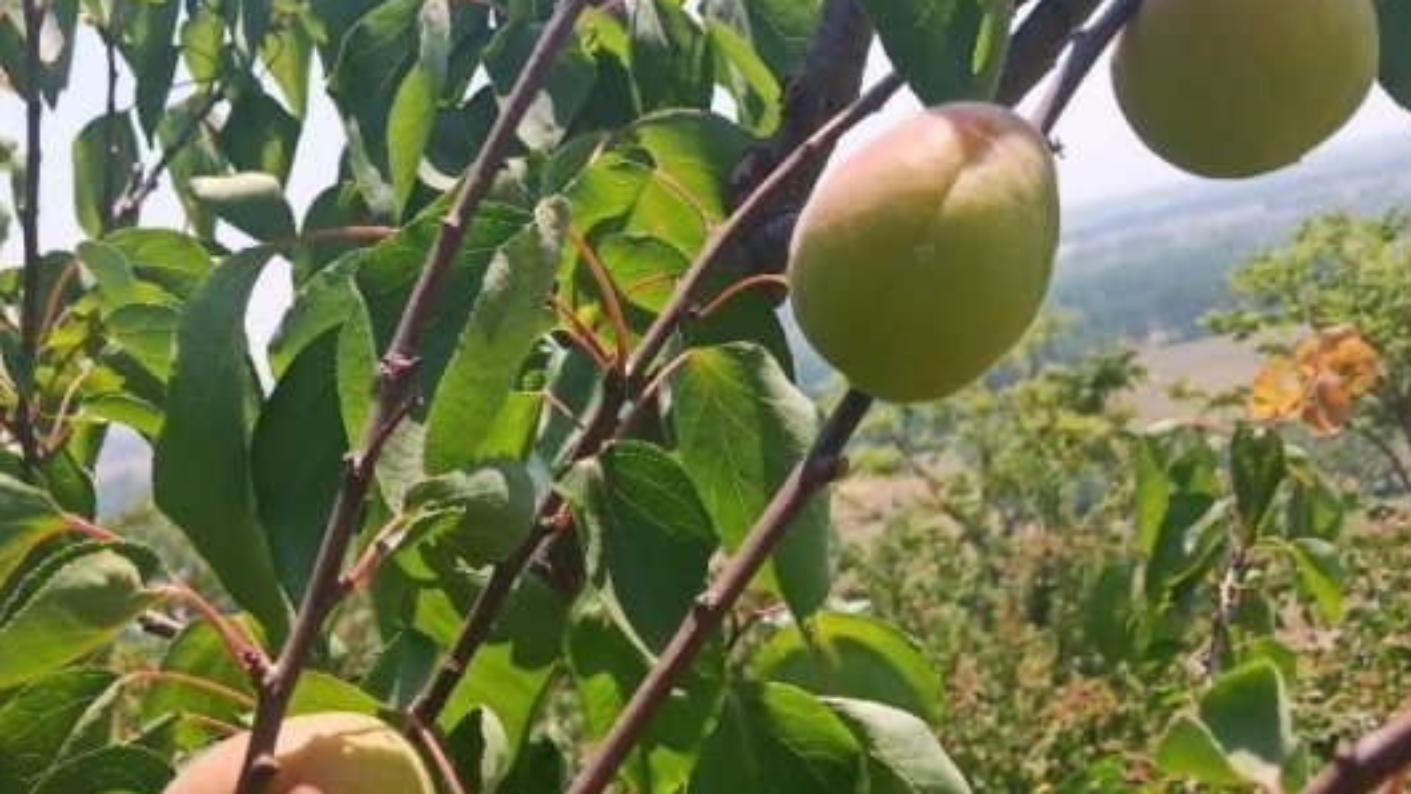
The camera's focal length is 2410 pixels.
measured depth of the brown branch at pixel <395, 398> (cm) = 36.2
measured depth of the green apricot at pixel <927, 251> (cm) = 36.3
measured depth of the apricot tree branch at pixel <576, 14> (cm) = 38.1
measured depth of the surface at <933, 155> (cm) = 36.4
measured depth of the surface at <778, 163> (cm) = 48.7
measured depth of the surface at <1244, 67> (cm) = 37.6
